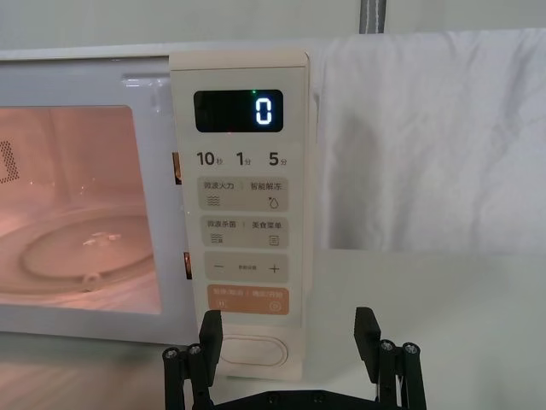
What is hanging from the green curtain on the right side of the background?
The curtain-like cloth there is white, with nothing hanging from it.
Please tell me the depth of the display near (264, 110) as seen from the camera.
20 centimeters, roughly.
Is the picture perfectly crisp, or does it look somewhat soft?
Somewhat soft
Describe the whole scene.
A pale microwave with a cream control panel sits on a light surface, its interior glowing a warm pinkish colour and showing a round turntable. White fabric hangs in the background to the right. Two black gripper fingers reach in from the bottom of the view.
